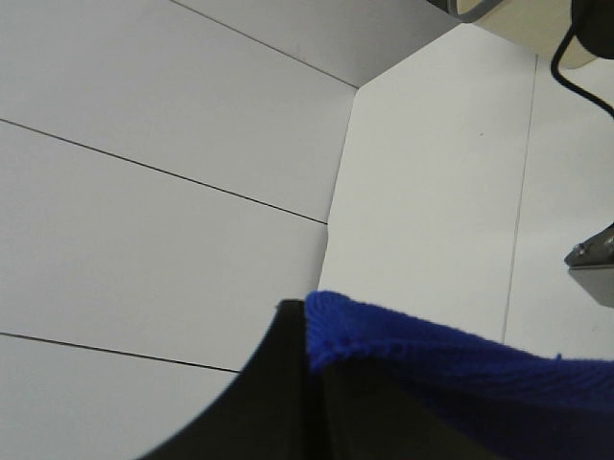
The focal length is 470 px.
**which one is more distant point (553, 201) or point (239, 250)**
point (239, 250)

**I wonder if point (553, 118) is further away from the camera than point (330, 421).**
yep

**What is the depth value of point (247, 386)?**
7.8 centimetres

**Tell me which of point (252, 296) and point (546, 115) sits nearer to the lens.**
point (546, 115)

**What's the distance between point (239, 250) and point (247, 386)?**
103.3 centimetres

**Report the point-to-point distance between point (546, 115) and point (553, 201).**
13.9 centimetres

